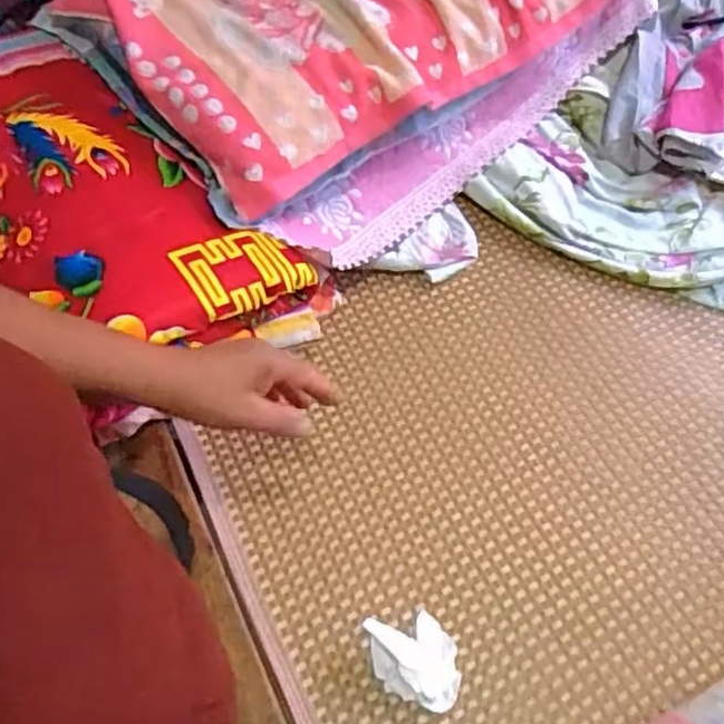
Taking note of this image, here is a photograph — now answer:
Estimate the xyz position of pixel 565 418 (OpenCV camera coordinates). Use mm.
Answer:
(216, 57, 762)

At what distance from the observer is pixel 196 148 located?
729 millimetres

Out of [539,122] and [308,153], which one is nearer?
[308,153]

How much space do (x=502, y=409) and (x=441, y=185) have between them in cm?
29.7

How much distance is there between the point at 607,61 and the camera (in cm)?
95.3

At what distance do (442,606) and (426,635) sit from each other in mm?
32

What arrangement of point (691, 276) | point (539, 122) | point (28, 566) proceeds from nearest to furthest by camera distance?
1. point (28, 566)
2. point (691, 276)
3. point (539, 122)

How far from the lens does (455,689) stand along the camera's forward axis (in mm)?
638

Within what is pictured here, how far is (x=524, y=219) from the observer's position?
0.868 meters

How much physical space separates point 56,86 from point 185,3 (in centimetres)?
16.3

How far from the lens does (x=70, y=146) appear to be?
28.91 inches

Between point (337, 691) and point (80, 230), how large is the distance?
461 mm

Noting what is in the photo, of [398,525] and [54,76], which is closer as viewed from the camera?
[398,525]

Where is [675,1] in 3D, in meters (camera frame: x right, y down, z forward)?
(0.476, -0.547, 1.033)

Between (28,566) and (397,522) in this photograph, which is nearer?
(28,566)

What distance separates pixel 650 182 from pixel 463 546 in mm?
527

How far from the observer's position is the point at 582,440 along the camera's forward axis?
74.9 cm

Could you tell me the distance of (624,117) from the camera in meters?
0.900

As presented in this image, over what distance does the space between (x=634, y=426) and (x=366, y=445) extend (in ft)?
0.923

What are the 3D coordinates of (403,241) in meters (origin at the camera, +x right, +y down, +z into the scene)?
(0.050, -0.143, 0.841)

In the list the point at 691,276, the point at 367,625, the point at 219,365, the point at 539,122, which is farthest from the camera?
the point at 539,122

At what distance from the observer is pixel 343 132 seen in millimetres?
716

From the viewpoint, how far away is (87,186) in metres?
0.710
